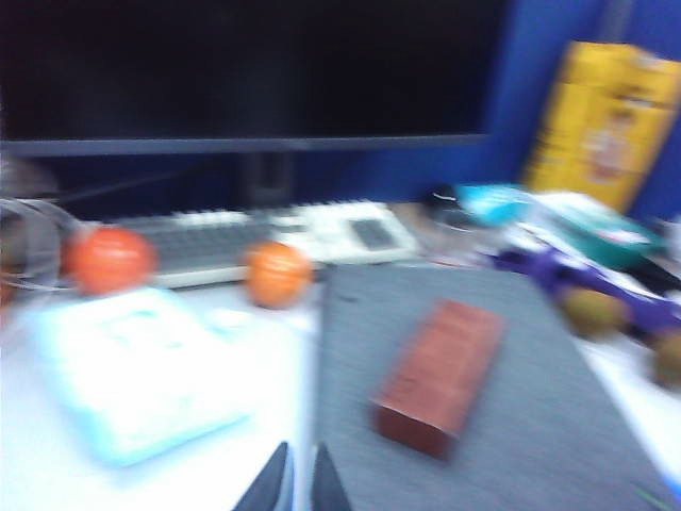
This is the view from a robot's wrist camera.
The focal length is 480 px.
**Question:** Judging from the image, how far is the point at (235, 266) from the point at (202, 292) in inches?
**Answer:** 2.0

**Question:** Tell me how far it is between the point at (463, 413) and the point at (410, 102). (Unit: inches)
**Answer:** 16.9

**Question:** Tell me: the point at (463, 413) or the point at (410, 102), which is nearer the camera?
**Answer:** point at (463, 413)

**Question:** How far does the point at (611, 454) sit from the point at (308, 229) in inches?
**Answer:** 18.0

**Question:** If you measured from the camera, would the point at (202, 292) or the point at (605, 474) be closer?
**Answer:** point at (605, 474)

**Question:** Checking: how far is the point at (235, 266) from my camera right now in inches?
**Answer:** 23.6

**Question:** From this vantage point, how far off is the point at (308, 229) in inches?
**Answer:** 27.5

